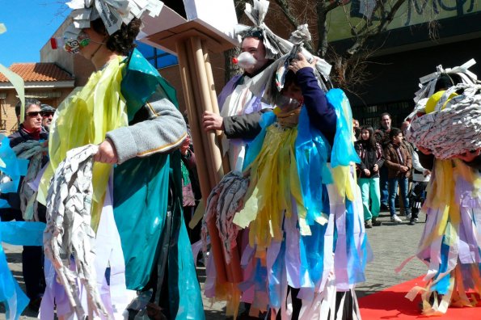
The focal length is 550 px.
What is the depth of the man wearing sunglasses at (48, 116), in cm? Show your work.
Edge pixels: (52, 106), (44, 129)
Actual span ≈ 23.6 cm
Span in the image = √((52 - 44)² + (129 - 106)²) = 24 px
Distance from the camera = focal length · actual span / span in the image = 550 · 23.6 / 24 = 540.8 cm
